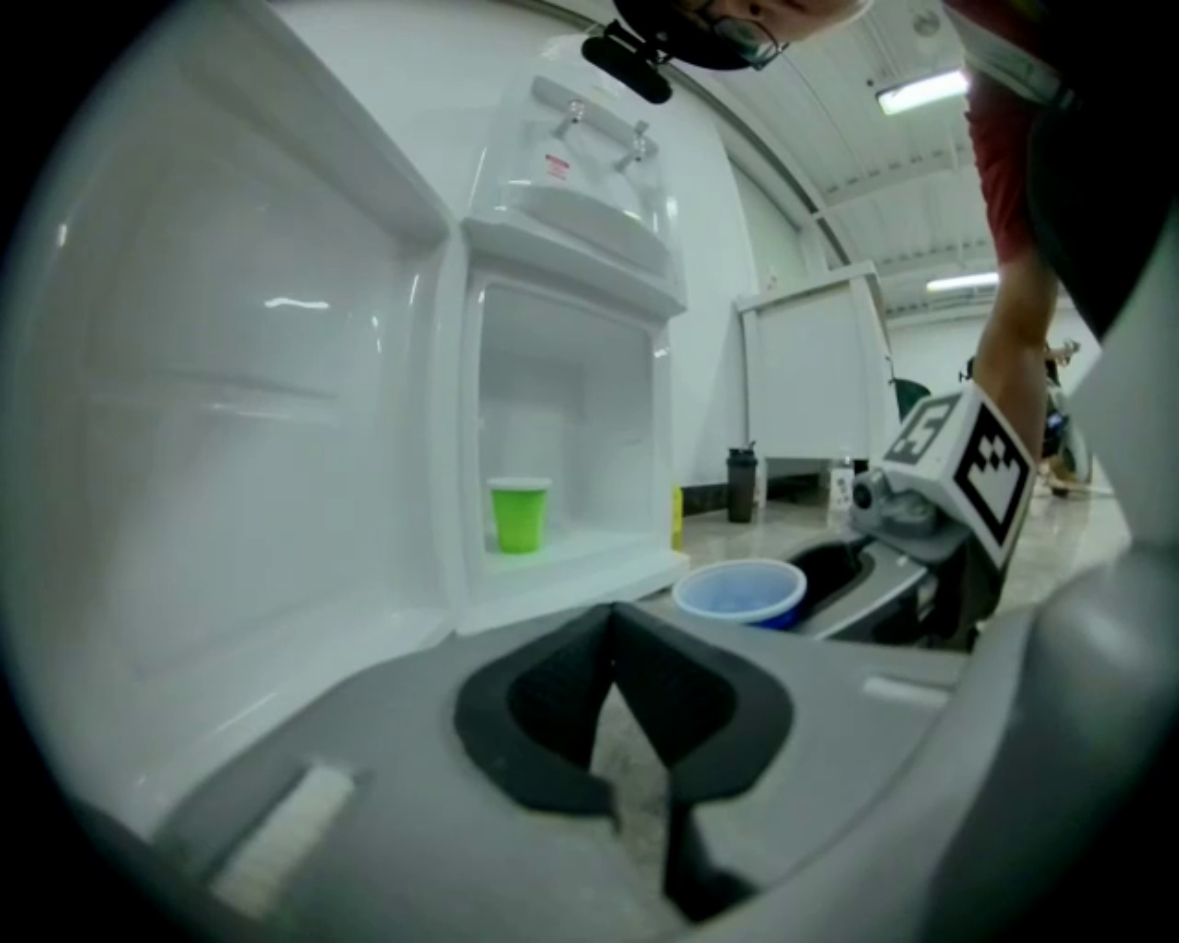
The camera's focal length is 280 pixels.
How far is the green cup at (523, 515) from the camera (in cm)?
30.9
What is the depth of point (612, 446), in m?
0.415
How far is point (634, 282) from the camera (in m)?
0.305
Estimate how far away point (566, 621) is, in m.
0.089
